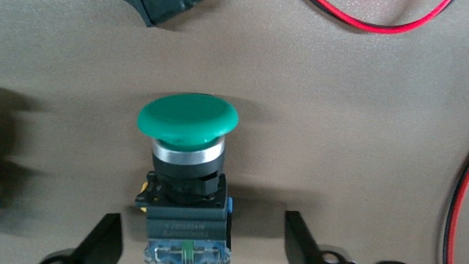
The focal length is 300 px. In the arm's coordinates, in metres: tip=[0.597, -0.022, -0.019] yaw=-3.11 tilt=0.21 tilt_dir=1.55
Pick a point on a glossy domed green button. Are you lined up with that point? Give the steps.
Glossy domed green button: pixel (187, 120)
Going straight down, the gripper lands at: (204, 221)
Offset right in the picture ~ -0.001 m
Offset up in the picture ~ 0.070 m
Picture right, in the arm's axes = (cos(yaw), sin(yaw)) = (cos(-3.11), sin(-3.11)) = (-1.000, -0.032)
Picture up, in the arm's axes = (-sin(yaw), cos(yaw)) = (0.032, -1.000)
Move = offset right * picture right + offset up * picture up = -0.001 * (-1.000, -0.032) + 0.070 * (0.032, -1.000) = (0.003, -0.070) m
Target = tip + move = (0.597, -0.022) + (0.003, -0.070) = (0.600, -0.092) m
Distance to move = sqrt(0.003**2 + (-0.070)**2) = 0.070 m
Lined up (within 0.02 m)? 0.070 >= 0.02, so no
